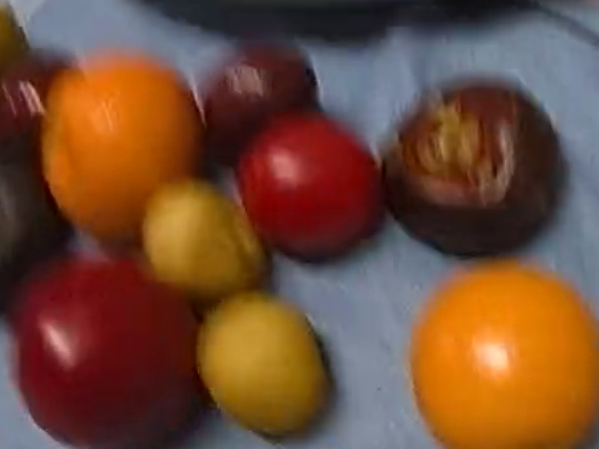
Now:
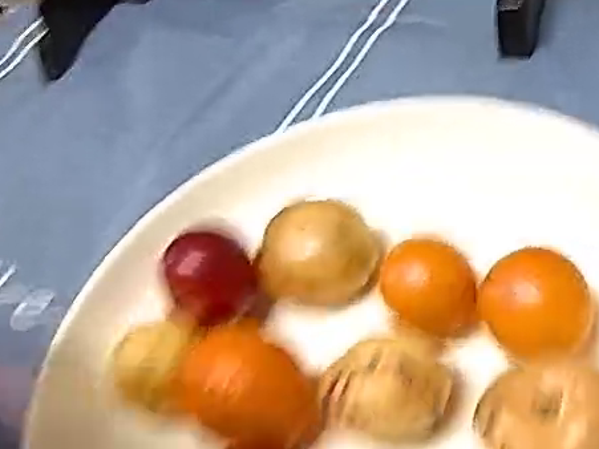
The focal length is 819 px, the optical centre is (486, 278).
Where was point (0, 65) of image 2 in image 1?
out of view
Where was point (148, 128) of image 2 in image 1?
out of view
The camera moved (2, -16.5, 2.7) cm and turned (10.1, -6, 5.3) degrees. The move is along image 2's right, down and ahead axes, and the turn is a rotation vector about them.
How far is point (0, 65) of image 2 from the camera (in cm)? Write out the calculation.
Match in image 1: out of view, so can't triangulate
Depth ≈ 51.6 cm
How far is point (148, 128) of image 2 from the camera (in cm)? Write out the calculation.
Match in image 1: out of view, so can't triangulate
Depth ≈ 42.1 cm
